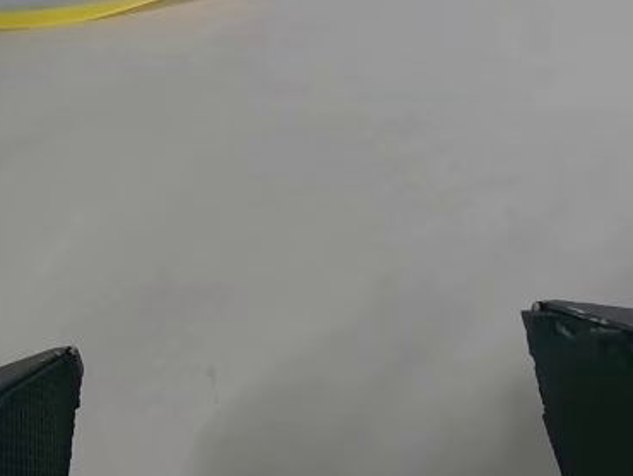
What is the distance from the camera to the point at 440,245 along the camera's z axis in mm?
194

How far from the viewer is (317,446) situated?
15.3 cm

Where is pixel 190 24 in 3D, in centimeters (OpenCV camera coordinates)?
(-5.5, -9.2, 29.6)

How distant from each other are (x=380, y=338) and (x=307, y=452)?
36mm

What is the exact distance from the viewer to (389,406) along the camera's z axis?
15.7cm

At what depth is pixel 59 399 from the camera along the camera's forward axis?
0.09m

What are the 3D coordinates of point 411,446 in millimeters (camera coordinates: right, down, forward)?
(21, 45, 148)

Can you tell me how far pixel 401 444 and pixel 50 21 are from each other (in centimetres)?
26.3

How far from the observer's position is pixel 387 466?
0.14m

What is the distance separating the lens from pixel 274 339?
0.18 metres

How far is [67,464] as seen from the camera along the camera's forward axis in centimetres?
8.9

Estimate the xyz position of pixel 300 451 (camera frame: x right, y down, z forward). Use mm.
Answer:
(-4, 49, 153)

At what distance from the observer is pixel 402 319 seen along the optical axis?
177mm

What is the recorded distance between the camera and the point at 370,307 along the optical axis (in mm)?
181
